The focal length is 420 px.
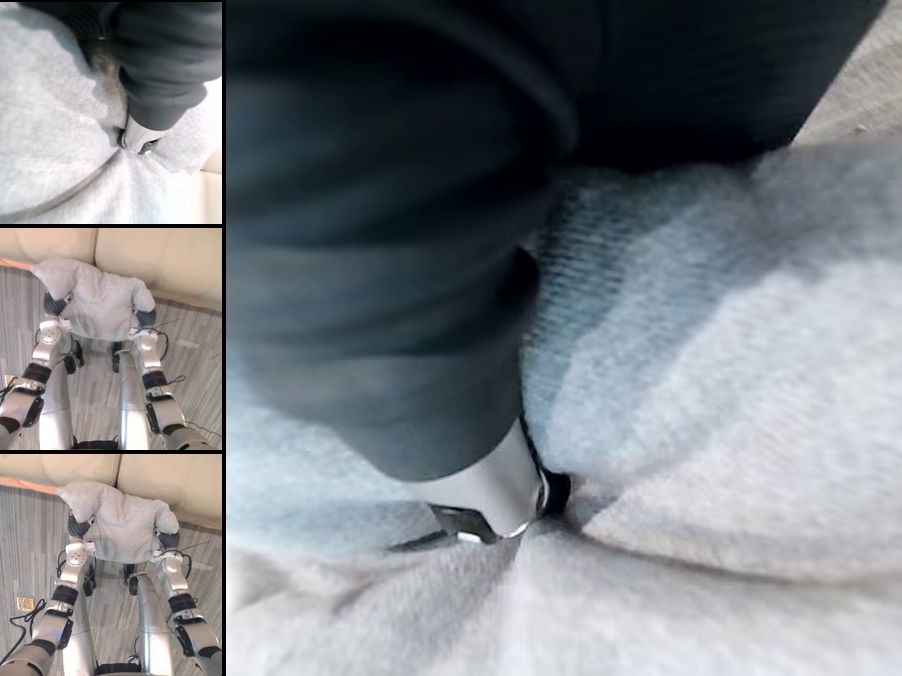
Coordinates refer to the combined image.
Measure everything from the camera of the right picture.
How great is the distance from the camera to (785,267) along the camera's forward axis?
58mm

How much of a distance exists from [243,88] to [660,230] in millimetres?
47

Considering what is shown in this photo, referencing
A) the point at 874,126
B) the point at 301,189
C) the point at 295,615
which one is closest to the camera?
the point at 301,189

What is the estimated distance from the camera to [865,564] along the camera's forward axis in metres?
0.062

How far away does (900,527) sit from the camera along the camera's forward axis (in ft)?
0.193

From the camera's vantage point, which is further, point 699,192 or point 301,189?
point 699,192

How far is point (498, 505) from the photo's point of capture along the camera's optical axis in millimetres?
71

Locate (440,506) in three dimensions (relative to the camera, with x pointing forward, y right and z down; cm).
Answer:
(7.0, -2.0, 2.8)

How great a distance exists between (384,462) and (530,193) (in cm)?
4.2

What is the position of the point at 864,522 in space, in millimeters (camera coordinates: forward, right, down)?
(59, 43, 27)

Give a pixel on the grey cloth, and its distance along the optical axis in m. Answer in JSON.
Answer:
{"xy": [797, 424], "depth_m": 0.058}

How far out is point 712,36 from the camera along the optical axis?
6.5 cm

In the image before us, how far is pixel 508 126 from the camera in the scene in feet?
0.140

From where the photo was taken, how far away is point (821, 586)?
6.4 centimetres

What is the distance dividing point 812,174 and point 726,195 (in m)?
0.014

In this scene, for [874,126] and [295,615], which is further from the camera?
[874,126]

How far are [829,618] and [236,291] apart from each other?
8.6cm

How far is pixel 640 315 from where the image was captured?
0.061 metres
